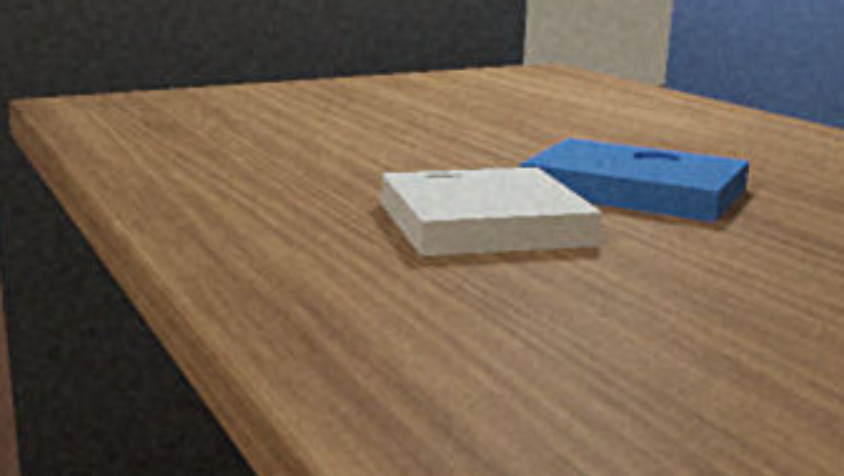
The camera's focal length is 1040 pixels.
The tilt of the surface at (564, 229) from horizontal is 90°.
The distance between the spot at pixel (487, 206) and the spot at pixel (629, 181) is 0.10 m.
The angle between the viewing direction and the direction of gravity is 72°.
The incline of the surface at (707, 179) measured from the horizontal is 1°.
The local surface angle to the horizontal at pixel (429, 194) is 0°.
